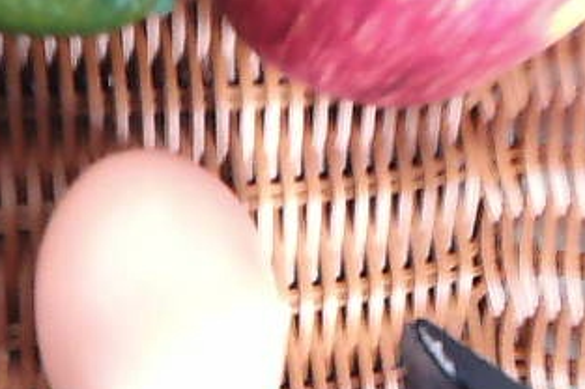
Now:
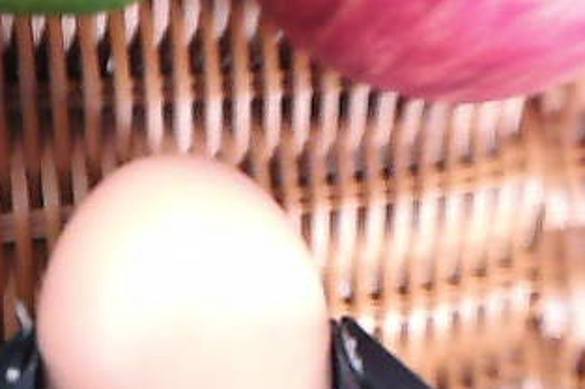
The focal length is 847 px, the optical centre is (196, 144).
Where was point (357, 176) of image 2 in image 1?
[322, 175]
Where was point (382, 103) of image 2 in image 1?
[341, 112]
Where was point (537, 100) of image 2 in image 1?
[474, 111]
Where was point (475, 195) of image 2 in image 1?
[424, 191]
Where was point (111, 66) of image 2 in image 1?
[111, 81]
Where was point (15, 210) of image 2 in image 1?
[30, 202]
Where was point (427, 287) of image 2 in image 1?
[384, 271]
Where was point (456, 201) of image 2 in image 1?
[408, 196]
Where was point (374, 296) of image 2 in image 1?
[339, 279]
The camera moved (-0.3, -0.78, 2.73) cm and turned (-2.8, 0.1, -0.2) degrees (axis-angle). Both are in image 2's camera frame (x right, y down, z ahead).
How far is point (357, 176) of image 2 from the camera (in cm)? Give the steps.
Match in image 1: (322, 175)
Lens distortion: small
Without the rotation = (322, 175) rotated by (2.8, -0.1, 0.2) degrees = (320, 134)
Parallax in y = 134 - 176 = -42 px
Pixels from centre = 134 - 144 = -10 px
Depth = (focal length * move down - pixels from centre * move ahead) / parallax = (847 * (-0.78) - (-10) * 2.73) / (-42) = (-660.66 - (-27.3)) / (-42) = -633.36 / (-42) = 15.1 cm
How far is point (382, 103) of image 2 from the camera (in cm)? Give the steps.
Match in image 1: (341, 112)
Lens distortion: small
Without the rotation = (341, 112) rotated by (2.8, -0.1, 0.2) degrees = (340, 71)
Parallax in x = 340 - 382 = -42 px
Pixels from centre = 340 - 196 = 144 px
Depth = (focal length * move right - pixels from centre * move ahead) / parallax = (847 * (-0.3) - 144 * 2.73) / (-42) = (-254.1 - 393.12) / (-42) = -647.22 / (-42) = 15.4 cm
